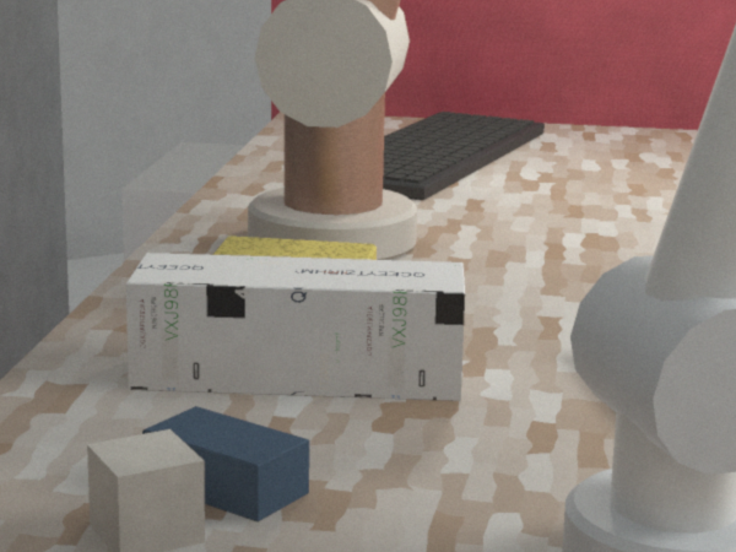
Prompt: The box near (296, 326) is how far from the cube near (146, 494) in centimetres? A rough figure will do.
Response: 22

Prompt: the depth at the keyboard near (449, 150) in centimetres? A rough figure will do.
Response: 156

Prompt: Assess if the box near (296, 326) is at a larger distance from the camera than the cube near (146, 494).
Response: Yes

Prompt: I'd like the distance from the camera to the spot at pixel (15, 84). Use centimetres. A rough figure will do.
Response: 173

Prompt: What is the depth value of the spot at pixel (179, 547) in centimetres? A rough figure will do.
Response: 74

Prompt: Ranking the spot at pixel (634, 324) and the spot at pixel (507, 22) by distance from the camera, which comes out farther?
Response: spot at pixel (507, 22)

